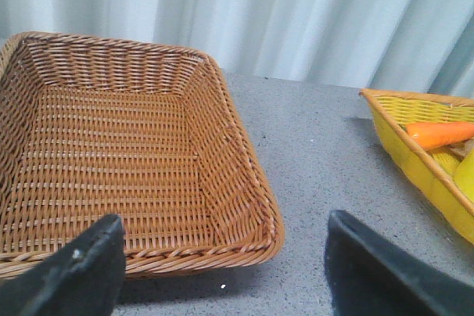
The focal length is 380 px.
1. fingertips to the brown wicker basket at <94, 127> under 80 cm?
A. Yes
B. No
A
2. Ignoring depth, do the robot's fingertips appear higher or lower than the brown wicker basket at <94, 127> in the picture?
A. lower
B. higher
A
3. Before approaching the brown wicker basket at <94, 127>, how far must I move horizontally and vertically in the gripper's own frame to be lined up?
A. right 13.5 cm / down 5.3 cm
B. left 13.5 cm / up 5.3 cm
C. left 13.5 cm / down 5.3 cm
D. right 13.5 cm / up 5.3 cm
C
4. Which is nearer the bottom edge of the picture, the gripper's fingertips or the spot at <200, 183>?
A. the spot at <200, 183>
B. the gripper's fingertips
B
